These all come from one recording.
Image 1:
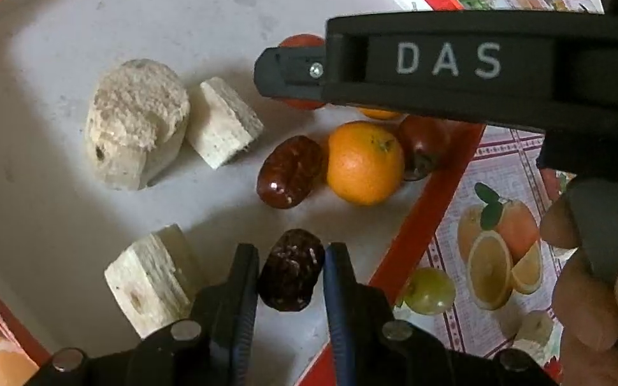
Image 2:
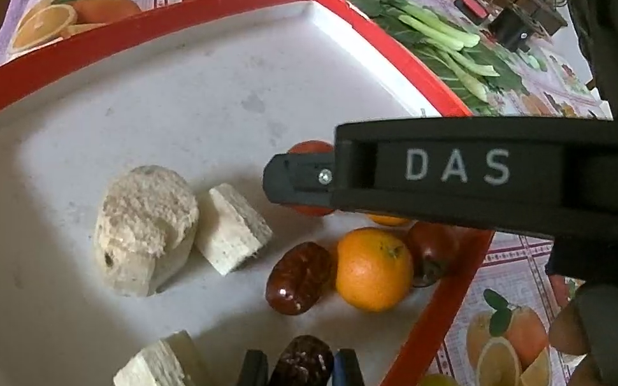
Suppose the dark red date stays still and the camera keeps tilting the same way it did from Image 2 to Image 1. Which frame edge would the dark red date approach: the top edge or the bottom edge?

the top edge

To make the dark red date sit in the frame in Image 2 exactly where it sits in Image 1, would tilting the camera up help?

no

